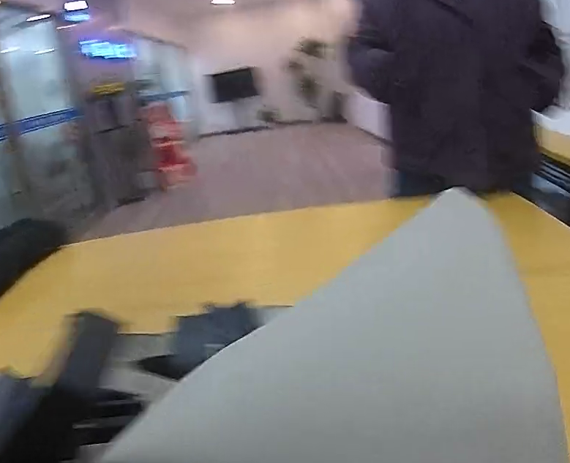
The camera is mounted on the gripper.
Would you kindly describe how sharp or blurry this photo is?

Blurry, with motion blur

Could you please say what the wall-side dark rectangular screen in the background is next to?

The dark screen is next to a tall green plant.

What distance separates pixel 107,197 from the camera? Reply in plain English.

Maybe 4.35 meters.

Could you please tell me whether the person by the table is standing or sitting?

Standing

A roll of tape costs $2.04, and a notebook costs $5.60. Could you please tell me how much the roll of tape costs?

$2.04

